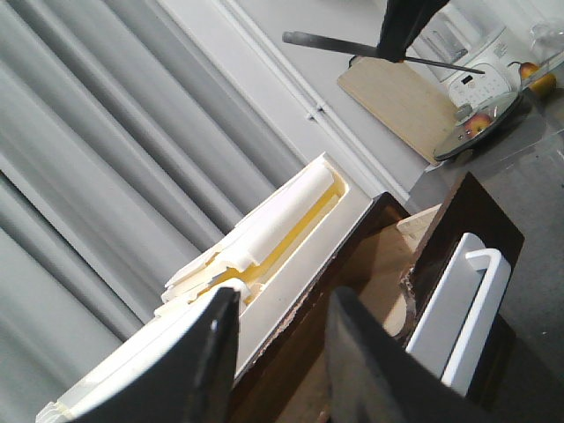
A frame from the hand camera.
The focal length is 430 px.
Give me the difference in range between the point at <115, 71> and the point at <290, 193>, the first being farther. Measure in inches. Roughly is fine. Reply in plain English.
About 23 in further away.

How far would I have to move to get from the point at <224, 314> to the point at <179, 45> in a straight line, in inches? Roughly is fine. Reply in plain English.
About 44 in.

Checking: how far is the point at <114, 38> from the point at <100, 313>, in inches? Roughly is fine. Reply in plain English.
About 25 in apart.

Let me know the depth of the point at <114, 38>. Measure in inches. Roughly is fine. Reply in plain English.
I'd say 40 in.

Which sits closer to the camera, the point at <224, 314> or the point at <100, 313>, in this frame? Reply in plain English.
Pretty sure it's the point at <224, 314>.

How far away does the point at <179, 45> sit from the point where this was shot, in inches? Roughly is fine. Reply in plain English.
43 in, roughly.

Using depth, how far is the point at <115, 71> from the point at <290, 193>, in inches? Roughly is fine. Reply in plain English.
Best guess: 30 in.

